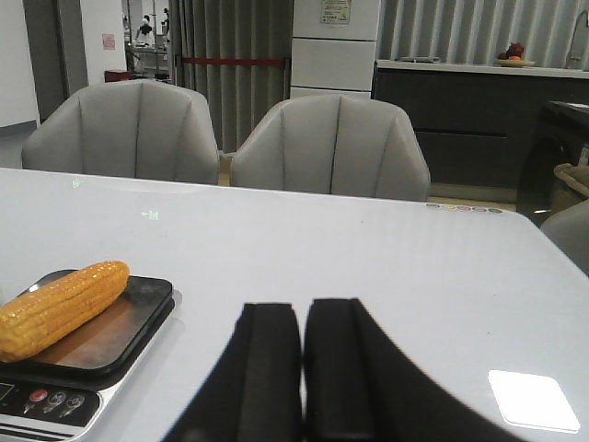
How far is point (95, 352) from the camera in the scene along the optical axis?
36.1 centimetres

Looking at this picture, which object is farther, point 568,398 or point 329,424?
point 568,398

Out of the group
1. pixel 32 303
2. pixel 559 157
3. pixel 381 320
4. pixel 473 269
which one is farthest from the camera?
pixel 559 157

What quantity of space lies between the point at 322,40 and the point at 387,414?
3280mm

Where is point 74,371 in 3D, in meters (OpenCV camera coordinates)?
(-0.164, 0.122, 0.345)

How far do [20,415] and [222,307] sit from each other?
8.45 inches

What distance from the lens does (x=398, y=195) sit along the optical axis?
106.3 cm

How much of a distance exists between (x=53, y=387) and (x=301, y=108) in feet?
3.109

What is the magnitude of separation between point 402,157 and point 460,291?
1.815 ft

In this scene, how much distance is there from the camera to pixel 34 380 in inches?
13.67

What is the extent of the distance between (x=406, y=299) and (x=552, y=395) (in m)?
0.174

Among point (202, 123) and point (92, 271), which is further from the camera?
point (202, 123)

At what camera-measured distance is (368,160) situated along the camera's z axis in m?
1.132

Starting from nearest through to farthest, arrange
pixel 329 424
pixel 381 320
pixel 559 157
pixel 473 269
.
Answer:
pixel 329 424, pixel 381 320, pixel 473 269, pixel 559 157

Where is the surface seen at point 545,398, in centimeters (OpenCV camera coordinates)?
(21.5, 15.9, 38.7)

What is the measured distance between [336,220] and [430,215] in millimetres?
174

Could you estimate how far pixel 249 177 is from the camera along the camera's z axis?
1.118 meters

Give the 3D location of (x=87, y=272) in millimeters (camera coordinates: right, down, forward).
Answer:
(-179, 54, 402)

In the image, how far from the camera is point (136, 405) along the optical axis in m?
0.354

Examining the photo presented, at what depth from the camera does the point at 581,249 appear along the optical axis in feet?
2.399

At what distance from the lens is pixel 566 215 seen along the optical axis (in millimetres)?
748

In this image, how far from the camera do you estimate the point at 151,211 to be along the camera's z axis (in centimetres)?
76.7

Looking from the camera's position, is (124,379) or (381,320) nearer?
(124,379)
